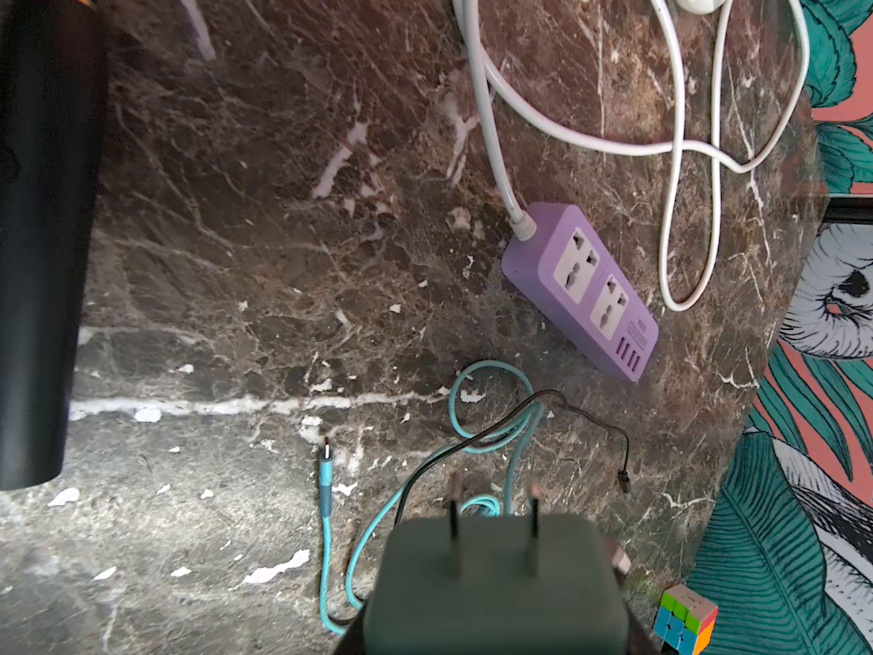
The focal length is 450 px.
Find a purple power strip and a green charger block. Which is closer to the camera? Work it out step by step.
Purple power strip: at (560, 266), depth ~ 26.5 cm
Green charger block: at (494, 647), depth ~ 6.5 cm
Depths: 6.5 < 26.5
Closer: green charger block
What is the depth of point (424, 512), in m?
0.282
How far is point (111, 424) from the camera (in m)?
0.165
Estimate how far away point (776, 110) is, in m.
0.485
